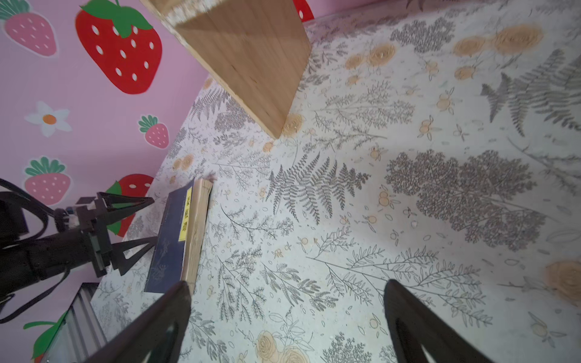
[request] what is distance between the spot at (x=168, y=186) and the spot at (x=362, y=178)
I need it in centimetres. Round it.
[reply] 44 centimetres.
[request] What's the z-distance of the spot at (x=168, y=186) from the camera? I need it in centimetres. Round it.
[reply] 48 centimetres.
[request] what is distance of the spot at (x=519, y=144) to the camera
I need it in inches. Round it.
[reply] 8 inches.
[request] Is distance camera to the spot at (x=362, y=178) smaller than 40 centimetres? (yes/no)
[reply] Yes.
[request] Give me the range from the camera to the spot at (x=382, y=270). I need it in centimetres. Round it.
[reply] 21 centimetres.
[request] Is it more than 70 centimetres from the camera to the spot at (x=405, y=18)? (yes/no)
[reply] No.
